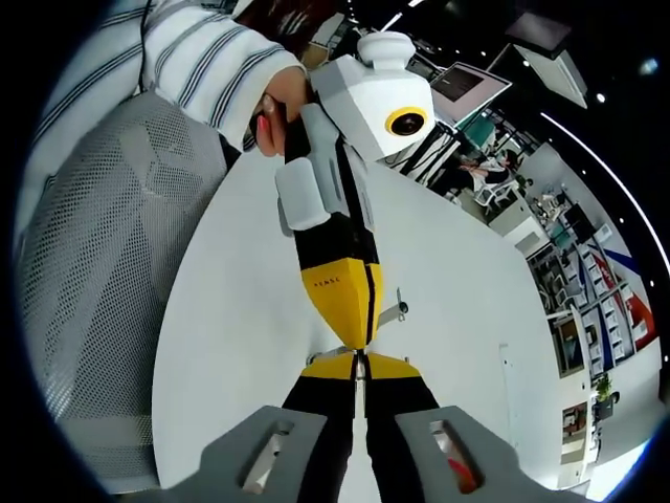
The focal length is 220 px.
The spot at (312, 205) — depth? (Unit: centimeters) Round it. about 10 cm
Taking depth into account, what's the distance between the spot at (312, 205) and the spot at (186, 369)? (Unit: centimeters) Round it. about 19 cm
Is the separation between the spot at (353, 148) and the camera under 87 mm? no
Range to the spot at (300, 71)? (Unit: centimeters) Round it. about 11 cm
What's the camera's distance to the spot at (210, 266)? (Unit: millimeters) about 206 mm
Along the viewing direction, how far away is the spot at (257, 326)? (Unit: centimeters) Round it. about 20 cm
